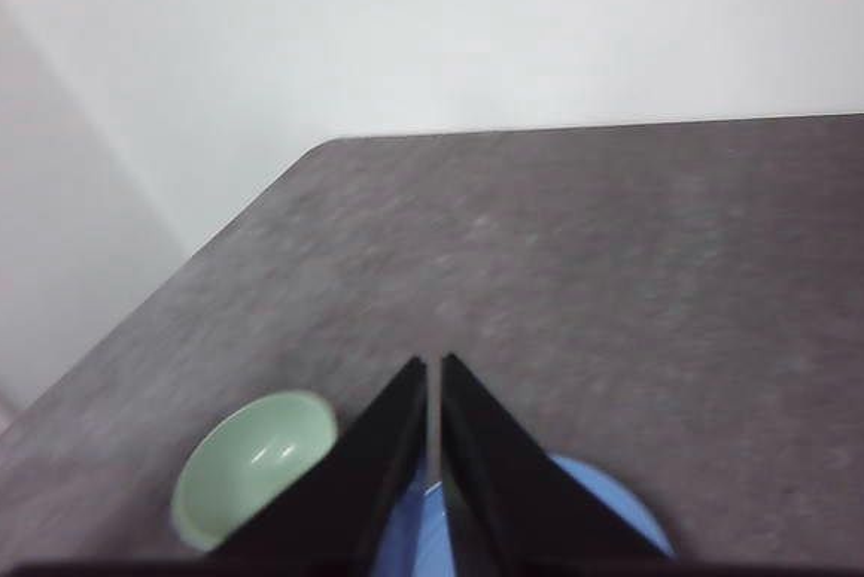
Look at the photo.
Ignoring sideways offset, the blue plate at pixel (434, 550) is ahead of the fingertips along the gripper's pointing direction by 24 cm.
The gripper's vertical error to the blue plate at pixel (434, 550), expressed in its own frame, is 30 cm down.
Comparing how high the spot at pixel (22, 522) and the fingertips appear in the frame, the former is lower.
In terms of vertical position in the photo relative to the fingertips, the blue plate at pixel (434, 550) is further down.
